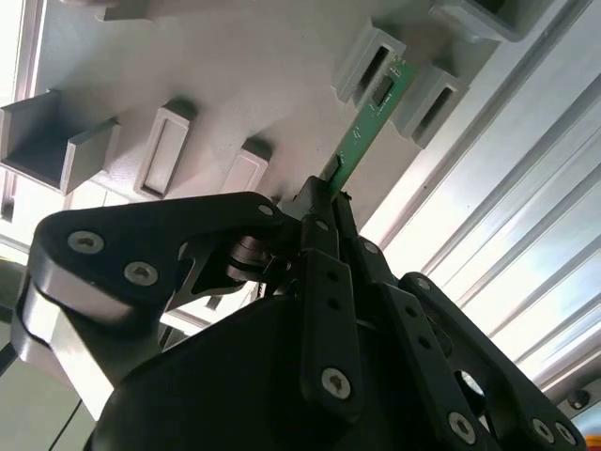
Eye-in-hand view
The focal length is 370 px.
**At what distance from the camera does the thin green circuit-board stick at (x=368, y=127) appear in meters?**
0.153

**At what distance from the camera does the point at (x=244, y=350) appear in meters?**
0.072

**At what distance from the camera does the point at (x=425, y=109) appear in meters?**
0.176

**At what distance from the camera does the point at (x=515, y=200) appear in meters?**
0.227

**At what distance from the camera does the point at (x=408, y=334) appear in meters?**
0.086

